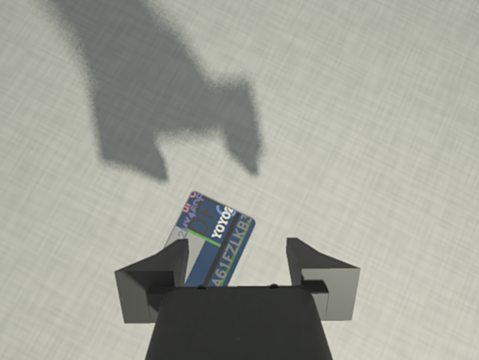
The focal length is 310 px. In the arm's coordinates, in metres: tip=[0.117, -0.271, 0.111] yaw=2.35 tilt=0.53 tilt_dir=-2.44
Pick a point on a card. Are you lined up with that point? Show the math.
Card: at (212, 240)
Where the gripper would land: (235, 241)
Error right in the image ≈ -0.017 m
Error up in the image ≈ 0.001 m
Image right, in the arm's axes = (cos(yaw), sin(yaw)) = (cos(2.35), sin(2.35)) = (-0.703, 0.711)
Image up, in the arm's axes = (-sin(yaw), cos(yaw)) = (-0.711, -0.703)
Move = error right × image right + error up × image up = -0.017 × (-0.703, 0.711) + 0.001 × (-0.711, -0.703) = (0.011, -0.013) m
New position = tip + move = (0.117, -0.271) + (0.011, -0.013) = (0.128, -0.284) m
Length of the move = √(0.011² + (-0.013)²) = 0.017 m
Lined up (within 0.02 m)? 0.017 < 0.02, so yes
